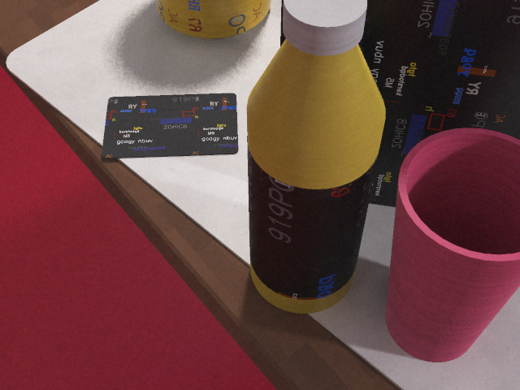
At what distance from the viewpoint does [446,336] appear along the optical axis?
33.4cm

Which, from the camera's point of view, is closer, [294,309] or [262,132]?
[262,132]

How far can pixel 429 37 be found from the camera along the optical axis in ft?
1.057

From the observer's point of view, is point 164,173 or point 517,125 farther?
point 164,173

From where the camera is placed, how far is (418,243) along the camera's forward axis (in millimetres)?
286

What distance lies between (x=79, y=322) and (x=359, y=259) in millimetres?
1034

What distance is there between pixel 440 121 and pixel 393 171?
4.7 cm

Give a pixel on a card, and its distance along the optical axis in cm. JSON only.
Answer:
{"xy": [171, 126], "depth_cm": 46.3}

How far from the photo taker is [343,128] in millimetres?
276

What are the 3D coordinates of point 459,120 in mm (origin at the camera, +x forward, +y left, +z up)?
(359, -100, 37)

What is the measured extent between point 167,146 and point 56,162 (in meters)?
1.191

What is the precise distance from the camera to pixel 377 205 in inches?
16.72

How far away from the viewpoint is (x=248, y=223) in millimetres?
417

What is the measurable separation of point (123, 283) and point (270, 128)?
1.153 metres

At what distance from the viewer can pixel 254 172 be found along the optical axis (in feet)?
1.020

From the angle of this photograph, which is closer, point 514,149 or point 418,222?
point 418,222

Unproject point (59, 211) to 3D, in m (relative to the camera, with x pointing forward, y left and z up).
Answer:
(1.493, 0.419, -0.035)

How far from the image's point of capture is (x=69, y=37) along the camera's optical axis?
0.517m
